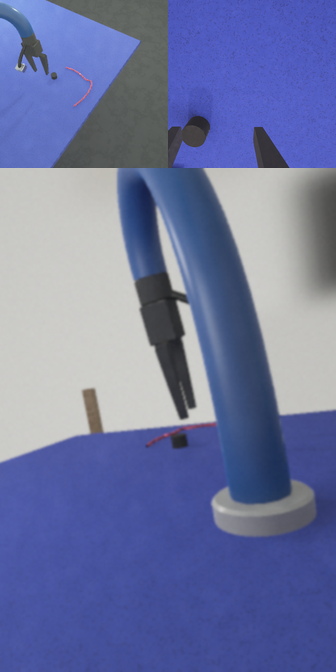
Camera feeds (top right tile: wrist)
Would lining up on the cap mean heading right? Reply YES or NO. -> NO
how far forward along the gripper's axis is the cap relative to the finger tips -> 43 mm
